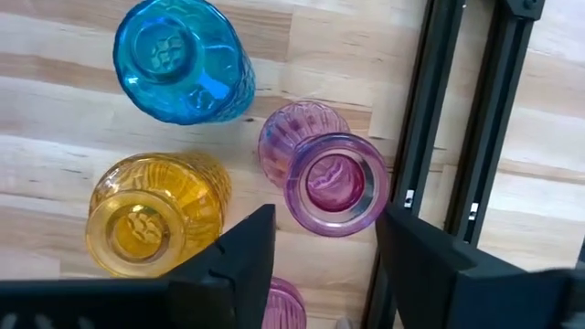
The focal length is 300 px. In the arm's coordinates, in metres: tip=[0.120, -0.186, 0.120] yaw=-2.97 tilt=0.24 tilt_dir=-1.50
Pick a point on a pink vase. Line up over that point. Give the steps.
Pink vase: pixel (322, 163)
Going straight down, the gripper lands at: (327, 215)
Error right in the picture ≈ -0.002 m
Error up in the picture ≈ 0.021 m
Picture right, in the arm's axes = (cos(yaw), sin(yaw)) = (cos(-2.97), sin(-2.97)) = (-0.985, -0.171)
Picture up, in the arm's axes = (-sin(yaw), cos(yaw)) = (0.171, -0.985)
Move = error right * picture right + error up * picture up = -0.002 * (-0.985, -0.171) + 0.021 * (0.171, -0.985) = (0.006, -0.020) m
Goal = tip + move = (0.120, -0.186) + (0.006, -0.020) = (0.126, -0.206) m
Distance to move = sqrt(0.006^2 + (-0.020)^2) = 0.021 m
Lined up to begin with (within 0.02 m)? 0.021 >= 0.02, so no
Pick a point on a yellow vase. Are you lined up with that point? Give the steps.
Yellow vase: pixel (161, 193)
Going straight down, the gripper lands at: (327, 215)
Error right in the picture ≈ -0.078 m
Error up in the picture ≈ 0.000 m
Picture right, in the arm's axes = (cos(yaw), sin(yaw)) = (cos(-2.97), sin(-2.97)) = (-0.985, -0.171)
Picture up, in the arm's axes = (-sin(yaw), cos(yaw)) = (0.171, -0.985)
Move = error right * picture right + error up * picture up = -0.078 * (-0.985, -0.171) + 0.000 * (0.171, -0.985) = (0.077, 0.013) m
Goal = tip + move = (0.120, -0.186) + (0.077, 0.013) = (0.197, -0.173) m
Distance to move = sqrt(0.077^2 + 0.013^2) = 0.078 m
Lined up (within 0.02 m)? 0.078 >= 0.02, so no
